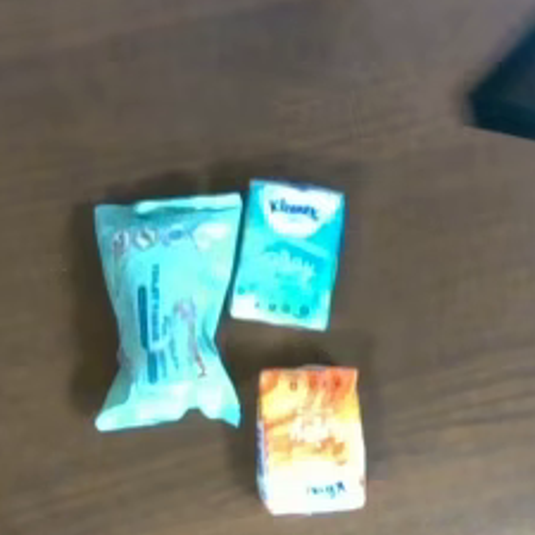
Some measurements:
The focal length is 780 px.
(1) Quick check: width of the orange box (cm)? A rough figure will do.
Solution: 6
